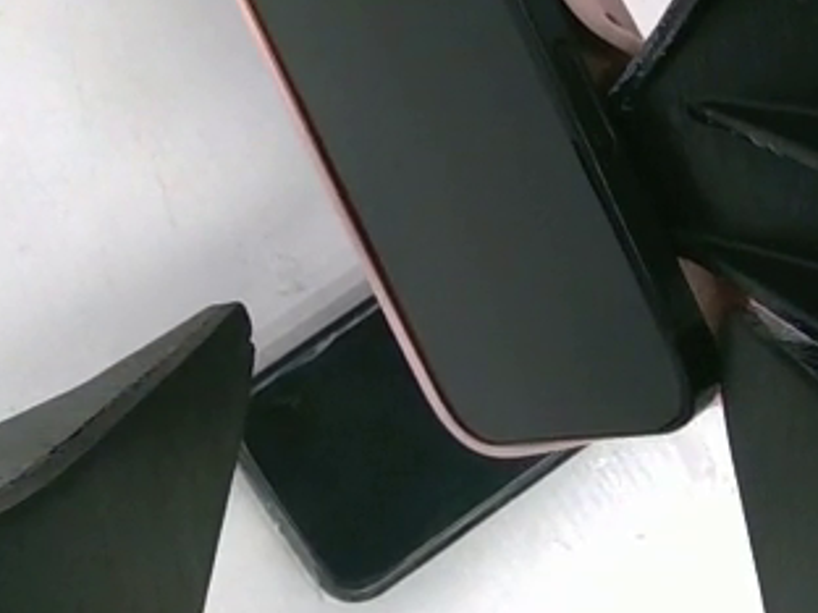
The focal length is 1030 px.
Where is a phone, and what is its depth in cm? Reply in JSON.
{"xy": [368, 483], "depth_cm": 31.6}
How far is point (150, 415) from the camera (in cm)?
10.9
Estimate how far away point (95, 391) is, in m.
0.109
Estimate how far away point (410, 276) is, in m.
0.202
